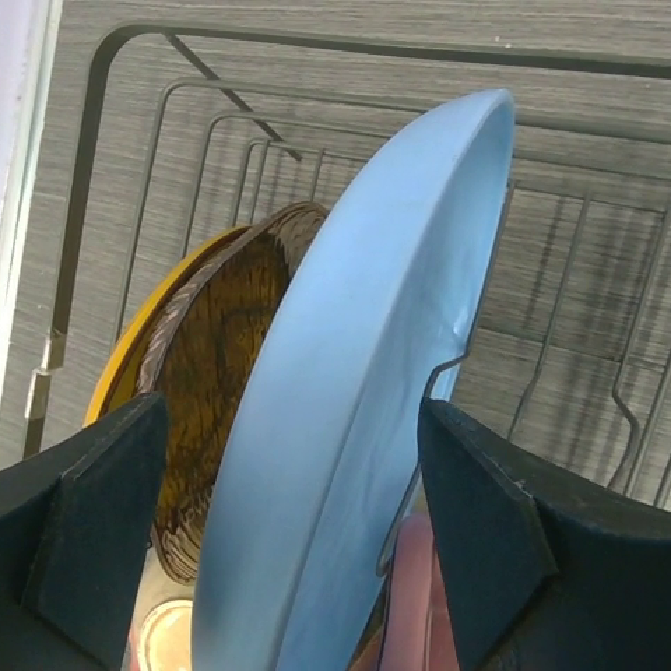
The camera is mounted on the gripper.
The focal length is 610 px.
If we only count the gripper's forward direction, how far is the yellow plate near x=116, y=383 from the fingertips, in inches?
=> 1.1
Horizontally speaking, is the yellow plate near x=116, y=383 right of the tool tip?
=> no
